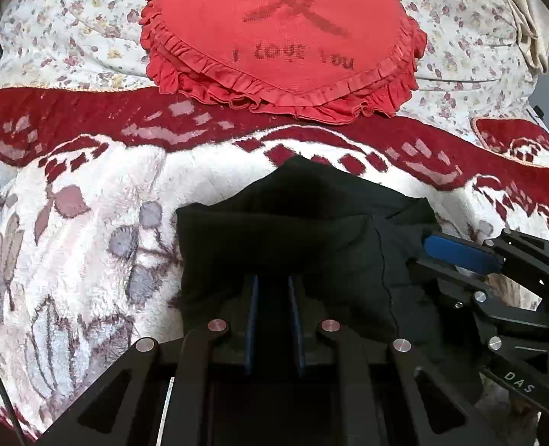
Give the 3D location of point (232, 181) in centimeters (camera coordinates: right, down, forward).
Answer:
(-2.9, -2.9, 16.0)

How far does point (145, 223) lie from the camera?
5.41 inches

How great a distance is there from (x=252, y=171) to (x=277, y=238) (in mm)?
68

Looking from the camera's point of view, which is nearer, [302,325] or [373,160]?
[302,325]

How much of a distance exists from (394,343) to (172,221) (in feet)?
0.454

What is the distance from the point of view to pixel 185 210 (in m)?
0.121

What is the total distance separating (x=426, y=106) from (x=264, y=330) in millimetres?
518

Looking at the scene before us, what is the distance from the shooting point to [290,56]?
0.196m

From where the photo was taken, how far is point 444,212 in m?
0.179

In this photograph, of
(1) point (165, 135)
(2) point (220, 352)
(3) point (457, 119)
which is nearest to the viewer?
(2) point (220, 352)

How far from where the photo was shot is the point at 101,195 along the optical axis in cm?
14.4

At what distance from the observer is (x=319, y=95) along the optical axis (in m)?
0.220

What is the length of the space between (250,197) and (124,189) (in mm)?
96

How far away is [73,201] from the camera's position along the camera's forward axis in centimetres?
14.3

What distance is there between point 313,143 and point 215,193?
94mm

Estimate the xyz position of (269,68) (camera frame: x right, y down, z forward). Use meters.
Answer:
(-0.005, -0.157, 0.200)

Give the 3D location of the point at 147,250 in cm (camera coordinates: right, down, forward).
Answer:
(-7.9, 1.7, 13.1)

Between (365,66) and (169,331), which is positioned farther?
(365,66)

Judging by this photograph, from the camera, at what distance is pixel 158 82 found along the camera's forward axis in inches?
9.31

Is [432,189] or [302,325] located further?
[432,189]

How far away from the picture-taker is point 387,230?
125 mm

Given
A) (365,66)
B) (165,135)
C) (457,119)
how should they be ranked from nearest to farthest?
(165,135) → (365,66) → (457,119)

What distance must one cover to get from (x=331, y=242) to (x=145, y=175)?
13.6cm
